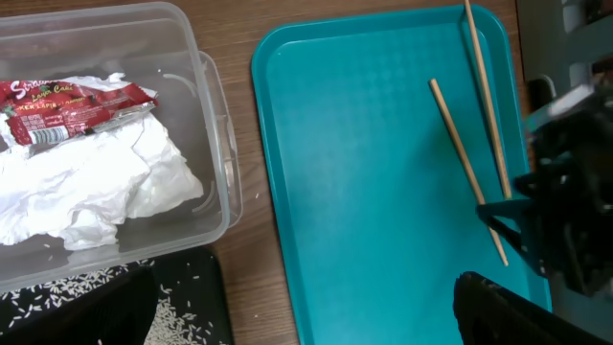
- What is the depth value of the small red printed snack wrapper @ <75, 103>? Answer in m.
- 0.283 meters.
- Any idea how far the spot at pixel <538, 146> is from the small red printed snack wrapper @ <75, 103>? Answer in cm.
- 38.7 centimeters.
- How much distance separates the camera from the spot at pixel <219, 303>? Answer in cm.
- 32.9 centimeters.
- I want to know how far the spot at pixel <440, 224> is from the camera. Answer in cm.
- 36.5 centimeters.
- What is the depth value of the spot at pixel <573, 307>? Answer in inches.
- 14.6 inches.
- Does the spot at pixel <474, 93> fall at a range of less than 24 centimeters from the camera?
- No.
